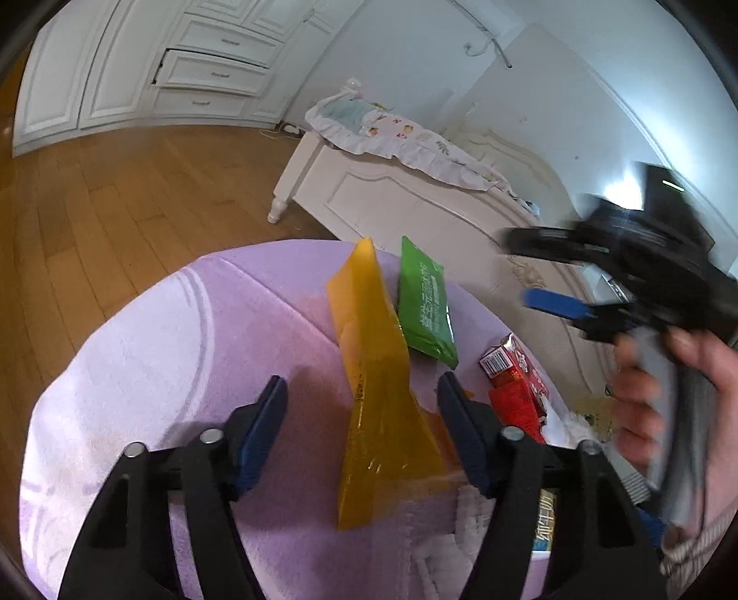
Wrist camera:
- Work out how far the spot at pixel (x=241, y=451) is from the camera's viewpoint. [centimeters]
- Its depth is about 6.9 cm.
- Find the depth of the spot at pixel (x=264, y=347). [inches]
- Approximately 5.4 in.
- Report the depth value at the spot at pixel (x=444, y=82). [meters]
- Its depth is about 2.060 m.
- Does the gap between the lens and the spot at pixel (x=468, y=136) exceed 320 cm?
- no
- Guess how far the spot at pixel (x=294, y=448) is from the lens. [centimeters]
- I'd say 11.2 cm.
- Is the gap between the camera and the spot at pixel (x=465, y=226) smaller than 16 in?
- no
